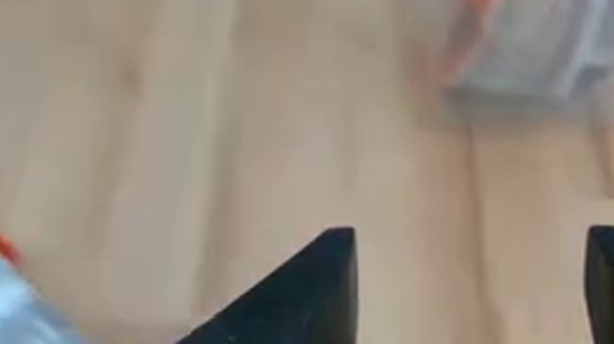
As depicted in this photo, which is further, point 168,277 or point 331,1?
point 331,1

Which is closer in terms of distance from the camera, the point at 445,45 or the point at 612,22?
the point at 612,22

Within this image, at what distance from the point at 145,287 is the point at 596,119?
0.865ft

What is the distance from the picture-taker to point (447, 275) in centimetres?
36.3

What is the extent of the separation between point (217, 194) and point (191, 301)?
5.7 cm

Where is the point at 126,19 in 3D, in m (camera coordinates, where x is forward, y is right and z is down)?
(0.447, -0.102, -0.088)

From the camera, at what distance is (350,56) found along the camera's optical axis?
0.440 meters

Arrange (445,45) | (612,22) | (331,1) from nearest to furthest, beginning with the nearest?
1. (612,22)
2. (445,45)
3. (331,1)

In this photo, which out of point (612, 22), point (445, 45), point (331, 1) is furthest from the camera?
point (331, 1)

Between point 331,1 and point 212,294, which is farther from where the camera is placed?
point 331,1

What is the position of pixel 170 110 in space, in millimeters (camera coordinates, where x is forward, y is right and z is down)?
(411, -70, -33)

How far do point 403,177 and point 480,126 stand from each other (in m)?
0.059

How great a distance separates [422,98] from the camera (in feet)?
1.393

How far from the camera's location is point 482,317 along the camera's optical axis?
13.80 inches

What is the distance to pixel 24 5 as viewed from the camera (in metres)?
0.448

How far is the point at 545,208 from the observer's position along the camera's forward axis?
1.271 feet

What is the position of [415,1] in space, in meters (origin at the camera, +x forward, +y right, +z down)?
(0.447, 0.066, -0.104)

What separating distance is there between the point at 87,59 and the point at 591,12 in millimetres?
268

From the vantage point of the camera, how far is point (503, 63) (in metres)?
0.388

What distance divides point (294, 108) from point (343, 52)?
52 mm

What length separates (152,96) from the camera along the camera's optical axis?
41.5 cm

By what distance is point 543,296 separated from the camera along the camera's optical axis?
35.8 cm

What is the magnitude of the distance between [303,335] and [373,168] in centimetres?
32.5
